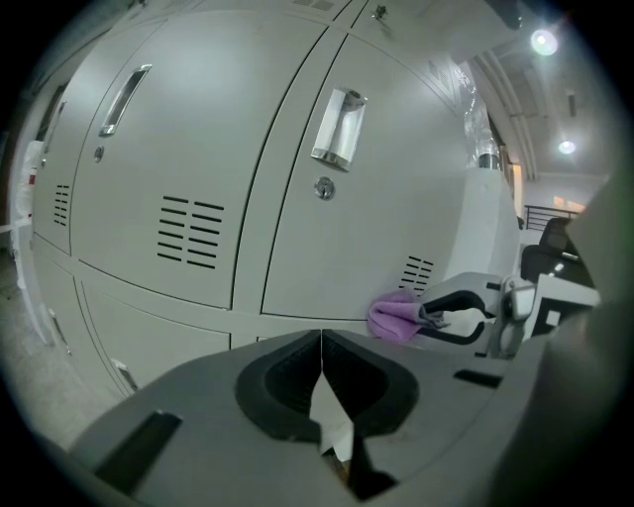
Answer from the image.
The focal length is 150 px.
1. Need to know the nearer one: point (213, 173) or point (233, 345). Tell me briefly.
In the comparison between point (213, 173) and point (233, 345), the closer to the camera is point (213, 173).
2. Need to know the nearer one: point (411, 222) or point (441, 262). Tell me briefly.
In the comparison between point (411, 222) and point (441, 262), the closer to the camera is point (411, 222).
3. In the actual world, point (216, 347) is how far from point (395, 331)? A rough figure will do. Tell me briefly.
The direct distance between point (216, 347) and point (395, 331) works out to 8 inches.
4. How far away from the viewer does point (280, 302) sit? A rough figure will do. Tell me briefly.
The distance between the lens and point (280, 302) is 6 inches.
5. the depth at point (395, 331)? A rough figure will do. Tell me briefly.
From the viewpoint of this photo, point (395, 331) is 5 inches away.
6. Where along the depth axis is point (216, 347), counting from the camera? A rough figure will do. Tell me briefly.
Point (216, 347) appears at a camera distance of 5 inches.
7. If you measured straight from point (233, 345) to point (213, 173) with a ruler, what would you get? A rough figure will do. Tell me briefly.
Taking depth into account, point (233, 345) and point (213, 173) are 7 inches apart.
